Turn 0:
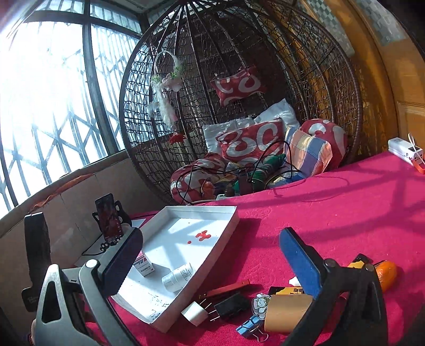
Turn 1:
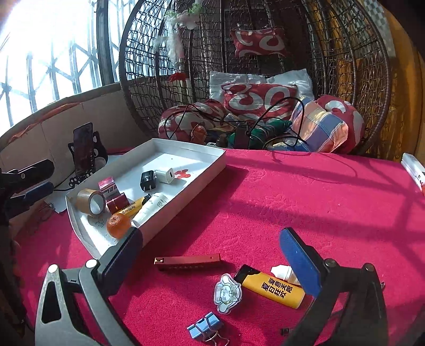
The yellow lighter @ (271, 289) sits 12.9 centimeters from the camera.
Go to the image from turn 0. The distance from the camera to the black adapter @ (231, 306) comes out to 16.8 centimeters.
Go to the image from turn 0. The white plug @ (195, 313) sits 16.6 centimeters from the camera.
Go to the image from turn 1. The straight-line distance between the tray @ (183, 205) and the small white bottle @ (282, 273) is 17.9 centimeters.
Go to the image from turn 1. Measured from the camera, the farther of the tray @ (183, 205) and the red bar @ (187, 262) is the tray.
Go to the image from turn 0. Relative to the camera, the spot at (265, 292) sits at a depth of 18.5 centimeters.
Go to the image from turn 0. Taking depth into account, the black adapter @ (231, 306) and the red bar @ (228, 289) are 3.2 centimeters apart.
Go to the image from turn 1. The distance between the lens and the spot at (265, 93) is 68.4 centimeters.
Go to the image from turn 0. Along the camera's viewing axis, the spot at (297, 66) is 65.2 centimeters out.
